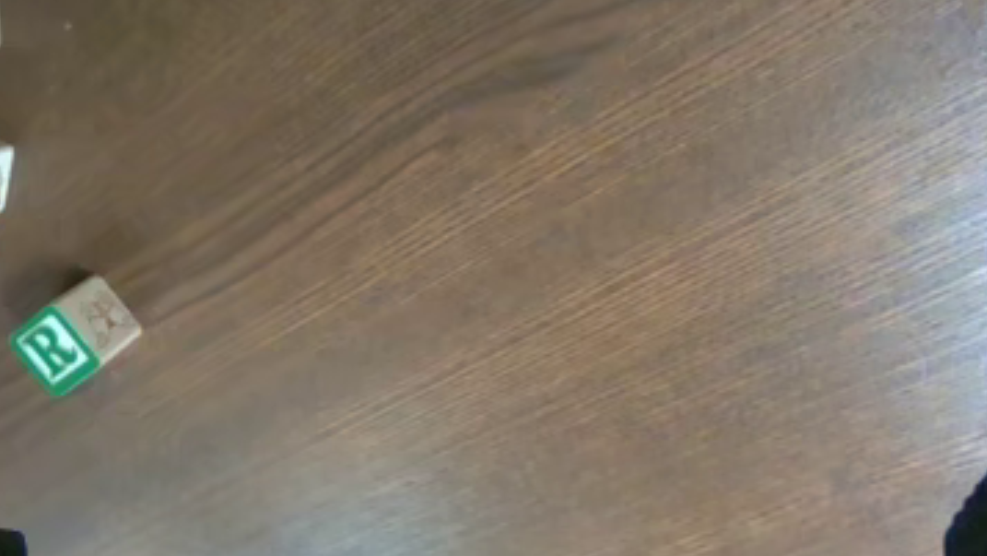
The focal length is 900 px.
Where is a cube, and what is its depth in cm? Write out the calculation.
Location: (76, 336)
Edge pixels: (32, 369), (122, 301)
Size in pixels = √((122 − 32)² + (369 − 301)²) = 113 px
True size ≈ 4.2 cm
Distance = focal length × true size ÷ size in pixels = 900 × 4.2 ÷ 113 = 33.5 cm
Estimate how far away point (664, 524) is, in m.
0.339
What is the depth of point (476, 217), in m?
0.317
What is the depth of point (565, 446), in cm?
33.8
